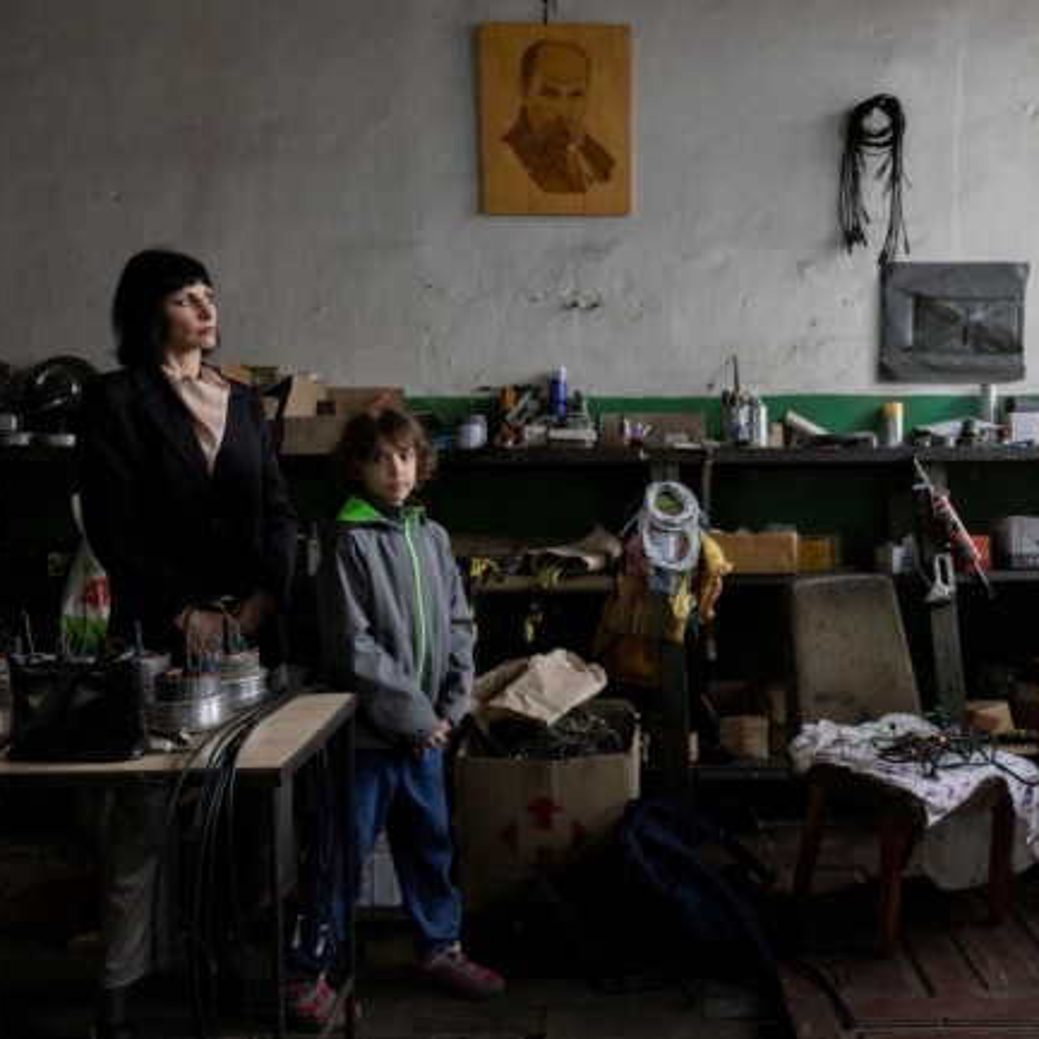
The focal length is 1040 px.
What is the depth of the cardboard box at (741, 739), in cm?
397.5
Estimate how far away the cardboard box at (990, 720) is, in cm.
403.1
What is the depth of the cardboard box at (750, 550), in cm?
398.6
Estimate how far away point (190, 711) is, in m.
2.027
